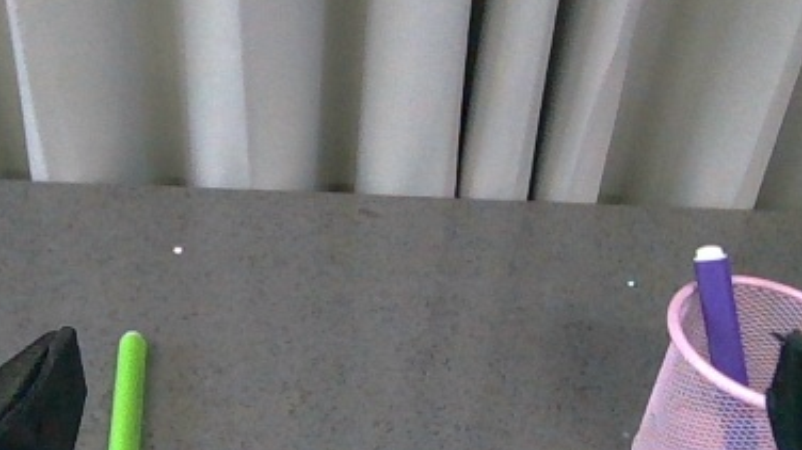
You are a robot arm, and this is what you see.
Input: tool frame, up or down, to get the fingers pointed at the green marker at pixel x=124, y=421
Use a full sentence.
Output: In the end effector's frame, pointing straight at the green marker at pixel x=124, y=421 requires the gripper to move down.
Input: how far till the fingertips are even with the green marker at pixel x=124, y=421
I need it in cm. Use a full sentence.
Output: The remaining forward travel before the fingers are even with the green marker at pixel x=124, y=421 is 24.1 centimeters.
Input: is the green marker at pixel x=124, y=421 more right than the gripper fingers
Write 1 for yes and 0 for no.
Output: 0
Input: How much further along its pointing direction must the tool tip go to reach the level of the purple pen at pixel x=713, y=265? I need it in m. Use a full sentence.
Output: The gripper's remaining advance to be level with the purple pen at pixel x=713, y=265 is 0.248 meters.
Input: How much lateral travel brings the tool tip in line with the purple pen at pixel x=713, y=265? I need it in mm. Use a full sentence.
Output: With respect to the gripper tips, the lateral displacement of the purple pen at pixel x=713, y=265 is 166 millimeters right.
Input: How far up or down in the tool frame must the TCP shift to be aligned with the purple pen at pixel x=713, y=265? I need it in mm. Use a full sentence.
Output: The up/down move of the end effector in its own frame that lines it up with the purple pen at pixel x=713, y=265 is 161 millimeters down.
